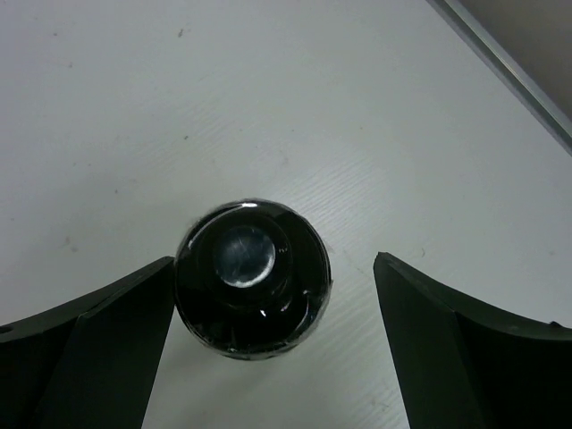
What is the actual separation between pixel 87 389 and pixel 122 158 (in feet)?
0.65

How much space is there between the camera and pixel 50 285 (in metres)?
0.23

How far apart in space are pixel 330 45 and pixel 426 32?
0.271ft

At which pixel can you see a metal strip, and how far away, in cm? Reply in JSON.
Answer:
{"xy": [509, 67], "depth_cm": 28.5}

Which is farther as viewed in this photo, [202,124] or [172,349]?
[202,124]

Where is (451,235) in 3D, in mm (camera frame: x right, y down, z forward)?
(115, 13, 245)

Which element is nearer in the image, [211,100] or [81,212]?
[81,212]

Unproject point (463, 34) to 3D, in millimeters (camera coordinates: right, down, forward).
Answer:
(148, -154, 292)

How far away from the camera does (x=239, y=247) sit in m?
0.09

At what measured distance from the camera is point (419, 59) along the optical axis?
11.04 inches

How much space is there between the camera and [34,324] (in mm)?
79

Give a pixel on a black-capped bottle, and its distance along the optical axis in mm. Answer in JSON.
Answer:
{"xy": [252, 279], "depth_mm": 92}

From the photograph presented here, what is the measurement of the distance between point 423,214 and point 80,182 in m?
0.24

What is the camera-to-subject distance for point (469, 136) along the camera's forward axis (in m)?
0.27

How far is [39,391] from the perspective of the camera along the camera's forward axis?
0.219ft

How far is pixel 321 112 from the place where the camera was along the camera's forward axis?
26.5 cm

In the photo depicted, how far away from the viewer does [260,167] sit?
0.25 metres

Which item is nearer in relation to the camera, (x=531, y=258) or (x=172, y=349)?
(x=172, y=349)

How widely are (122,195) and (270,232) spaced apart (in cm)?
18.5
